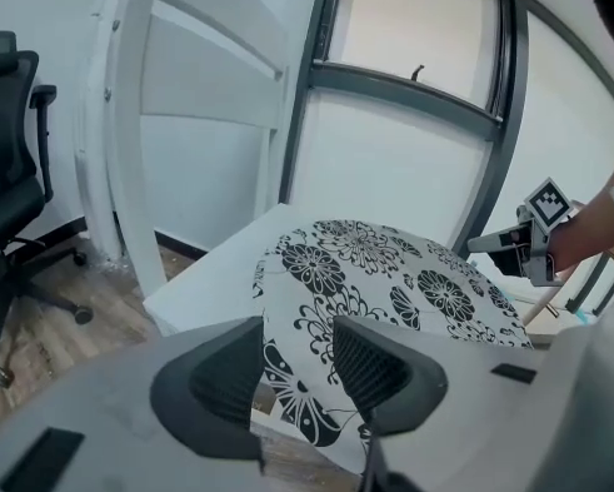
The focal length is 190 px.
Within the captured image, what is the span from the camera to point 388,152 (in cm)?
71.6

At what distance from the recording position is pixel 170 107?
0.135m

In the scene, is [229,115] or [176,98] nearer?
[176,98]

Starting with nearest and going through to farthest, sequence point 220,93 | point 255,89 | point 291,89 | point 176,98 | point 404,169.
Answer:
point 176,98
point 220,93
point 255,89
point 291,89
point 404,169

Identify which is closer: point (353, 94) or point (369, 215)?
point (353, 94)

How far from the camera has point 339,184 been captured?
82.7 cm

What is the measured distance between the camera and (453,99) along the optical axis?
512mm

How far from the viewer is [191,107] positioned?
0.521ft

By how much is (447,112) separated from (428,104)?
8.6 cm

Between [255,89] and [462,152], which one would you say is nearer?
[255,89]

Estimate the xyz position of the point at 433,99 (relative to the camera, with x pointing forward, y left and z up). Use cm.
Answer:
(53.6, -50.7, 55.7)

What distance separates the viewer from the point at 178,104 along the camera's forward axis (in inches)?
5.59

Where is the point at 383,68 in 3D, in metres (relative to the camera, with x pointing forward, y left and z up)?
(0.553, -0.327, 0.717)

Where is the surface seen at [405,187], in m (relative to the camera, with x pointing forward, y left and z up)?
(0.774, -0.448, 0.257)

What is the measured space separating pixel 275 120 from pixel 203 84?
0.212m

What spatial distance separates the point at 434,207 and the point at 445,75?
59.3cm

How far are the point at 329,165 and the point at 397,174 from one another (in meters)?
0.304

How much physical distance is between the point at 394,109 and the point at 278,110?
57.7 centimetres

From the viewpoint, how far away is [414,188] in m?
0.768

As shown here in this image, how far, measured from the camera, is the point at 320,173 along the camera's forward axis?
81.6cm

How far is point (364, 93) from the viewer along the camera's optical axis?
0.586 meters

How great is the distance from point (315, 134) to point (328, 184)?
232 millimetres

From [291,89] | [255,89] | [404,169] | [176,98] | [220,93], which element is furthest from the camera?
[404,169]
